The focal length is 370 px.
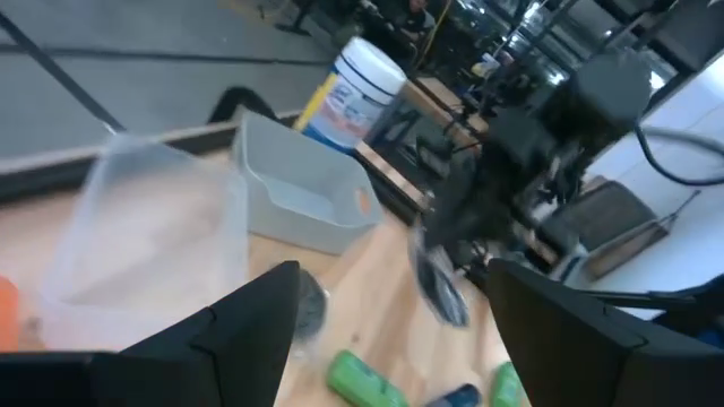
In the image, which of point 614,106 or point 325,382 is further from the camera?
point 325,382

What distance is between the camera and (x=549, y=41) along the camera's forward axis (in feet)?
12.791

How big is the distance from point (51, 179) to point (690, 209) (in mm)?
4701

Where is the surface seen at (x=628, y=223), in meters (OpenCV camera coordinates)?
(1.576, 0.094, 2.164)

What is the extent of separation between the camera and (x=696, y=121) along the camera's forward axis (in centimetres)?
339.8

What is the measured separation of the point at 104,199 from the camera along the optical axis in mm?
347

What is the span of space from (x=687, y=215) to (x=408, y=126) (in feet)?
9.558

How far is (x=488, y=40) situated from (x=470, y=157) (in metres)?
4.001

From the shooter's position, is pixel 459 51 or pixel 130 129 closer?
pixel 130 129

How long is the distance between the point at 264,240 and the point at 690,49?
15.269 feet

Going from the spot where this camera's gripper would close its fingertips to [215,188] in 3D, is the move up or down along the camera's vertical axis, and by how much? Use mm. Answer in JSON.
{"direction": "up", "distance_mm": 40}

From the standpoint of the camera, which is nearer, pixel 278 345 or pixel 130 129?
pixel 278 345

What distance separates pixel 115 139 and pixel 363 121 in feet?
1.146

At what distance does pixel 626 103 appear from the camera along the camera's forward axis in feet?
0.945

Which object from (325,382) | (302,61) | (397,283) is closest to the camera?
(325,382)

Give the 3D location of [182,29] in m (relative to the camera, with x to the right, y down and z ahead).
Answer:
(-1.427, -1.396, 2.848)

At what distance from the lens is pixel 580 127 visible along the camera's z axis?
11.78 inches

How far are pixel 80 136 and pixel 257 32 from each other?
9.389 feet

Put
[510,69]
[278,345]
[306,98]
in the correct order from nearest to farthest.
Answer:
[278,345] → [306,98] → [510,69]

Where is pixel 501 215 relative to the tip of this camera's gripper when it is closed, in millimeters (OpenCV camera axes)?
(112, -12, 216)

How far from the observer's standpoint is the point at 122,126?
5.534ft

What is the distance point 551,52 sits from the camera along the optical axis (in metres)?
3.894

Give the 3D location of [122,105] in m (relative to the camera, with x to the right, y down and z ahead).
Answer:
(-1.196, -0.505, 1.795)

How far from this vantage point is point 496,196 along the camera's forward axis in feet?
1.071

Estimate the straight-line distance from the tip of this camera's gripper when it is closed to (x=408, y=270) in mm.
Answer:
493

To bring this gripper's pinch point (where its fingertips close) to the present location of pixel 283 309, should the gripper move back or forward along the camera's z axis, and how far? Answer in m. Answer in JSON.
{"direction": "back", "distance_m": 0.021}

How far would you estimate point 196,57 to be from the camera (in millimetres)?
2665
